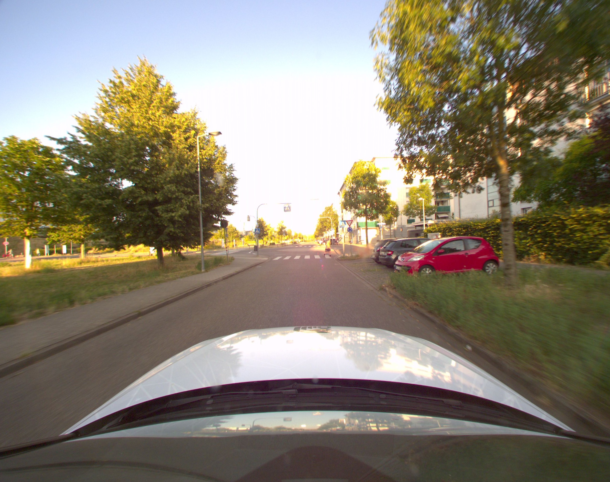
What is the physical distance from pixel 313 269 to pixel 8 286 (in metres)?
13.0

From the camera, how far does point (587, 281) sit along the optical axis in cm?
473

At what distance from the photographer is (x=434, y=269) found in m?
7.87

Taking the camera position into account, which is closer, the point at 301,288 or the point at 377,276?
the point at 301,288

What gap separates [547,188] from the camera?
37.9 ft

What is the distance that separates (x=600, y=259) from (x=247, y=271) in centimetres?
1438

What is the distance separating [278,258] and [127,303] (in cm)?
1662

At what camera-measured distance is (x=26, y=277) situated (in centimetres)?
1192

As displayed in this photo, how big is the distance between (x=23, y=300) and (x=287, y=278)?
24.7 feet

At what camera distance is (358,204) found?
57.7ft

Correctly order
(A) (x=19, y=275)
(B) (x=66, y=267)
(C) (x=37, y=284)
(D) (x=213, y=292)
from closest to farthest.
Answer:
(D) (x=213, y=292), (C) (x=37, y=284), (A) (x=19, y=275), (B) (x=66, y=267)

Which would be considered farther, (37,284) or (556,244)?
(37,284)

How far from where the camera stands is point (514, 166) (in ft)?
18.4

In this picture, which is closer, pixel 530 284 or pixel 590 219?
pixel 530 284

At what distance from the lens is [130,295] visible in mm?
6830

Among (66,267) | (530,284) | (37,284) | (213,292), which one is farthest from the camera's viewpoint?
(66,267)

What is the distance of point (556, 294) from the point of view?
423 cm

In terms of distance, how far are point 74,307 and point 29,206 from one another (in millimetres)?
15119

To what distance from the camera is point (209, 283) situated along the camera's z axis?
29.3 feet

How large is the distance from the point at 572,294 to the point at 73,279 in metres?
17.9

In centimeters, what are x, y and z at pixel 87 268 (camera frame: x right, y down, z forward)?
(-1631, 211, 1676)

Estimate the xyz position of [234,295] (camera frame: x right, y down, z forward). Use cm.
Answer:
(-227, 167, 697)

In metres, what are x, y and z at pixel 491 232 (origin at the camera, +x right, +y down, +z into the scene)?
(9.69, -0.38, 12.15)
